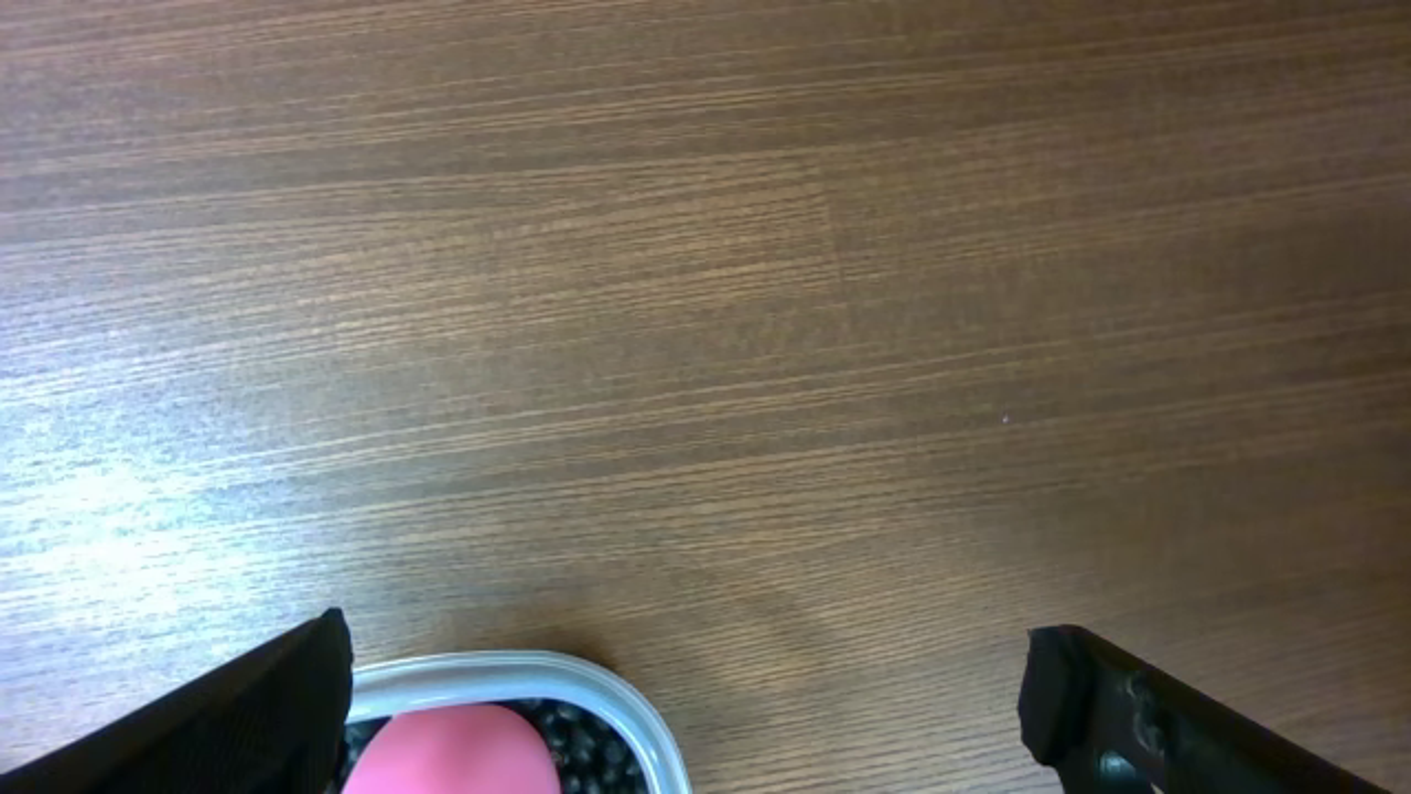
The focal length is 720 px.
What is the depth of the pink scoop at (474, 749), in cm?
20.5
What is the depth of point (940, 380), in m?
0.28
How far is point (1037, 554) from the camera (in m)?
0.27
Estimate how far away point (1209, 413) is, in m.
0.28
